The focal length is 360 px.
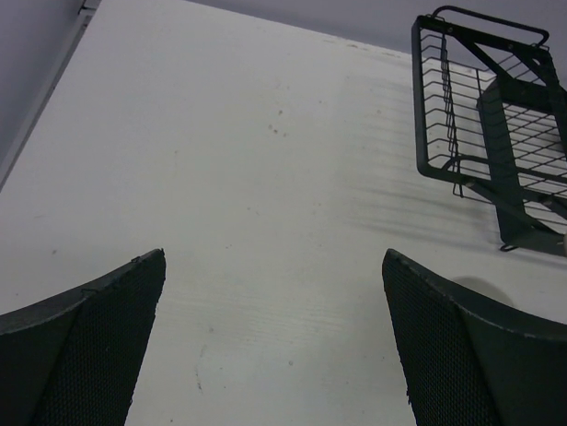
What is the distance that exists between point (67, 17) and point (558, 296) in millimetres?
853

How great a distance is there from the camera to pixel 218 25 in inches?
23.84

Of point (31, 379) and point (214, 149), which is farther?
point (214, 149)

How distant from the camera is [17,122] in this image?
486 mm

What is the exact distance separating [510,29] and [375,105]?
211 millimetres

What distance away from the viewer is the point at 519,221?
0.450m

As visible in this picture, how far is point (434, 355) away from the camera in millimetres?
96

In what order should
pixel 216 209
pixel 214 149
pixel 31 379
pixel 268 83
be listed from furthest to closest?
pixel 268 83 → pixel 214 149 → pixel 216 209 → pixel 31 379

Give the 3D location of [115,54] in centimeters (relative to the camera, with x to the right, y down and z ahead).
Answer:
(-25.2, -23.7, 54.0)

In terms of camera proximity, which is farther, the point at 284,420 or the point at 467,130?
the point at 467,130

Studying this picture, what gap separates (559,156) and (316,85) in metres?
0.430

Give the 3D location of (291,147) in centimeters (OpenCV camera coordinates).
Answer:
(1.1, -9.3, 51.6)

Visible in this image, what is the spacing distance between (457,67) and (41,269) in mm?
706

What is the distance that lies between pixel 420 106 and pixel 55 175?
0.446 meters

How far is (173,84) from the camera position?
53.2cm

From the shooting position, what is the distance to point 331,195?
490 mm

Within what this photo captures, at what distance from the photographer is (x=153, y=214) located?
0.436 m

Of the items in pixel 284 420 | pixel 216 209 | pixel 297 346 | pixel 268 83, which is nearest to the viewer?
pixel 284 420

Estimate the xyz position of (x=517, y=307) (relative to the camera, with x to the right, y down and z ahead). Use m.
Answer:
(0.310, 0.125, 0.463)

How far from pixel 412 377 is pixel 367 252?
0.357 metres

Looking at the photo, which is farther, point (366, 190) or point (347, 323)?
point (366, 190)

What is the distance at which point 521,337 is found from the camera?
63mm

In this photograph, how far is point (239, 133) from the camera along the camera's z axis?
1.678ft
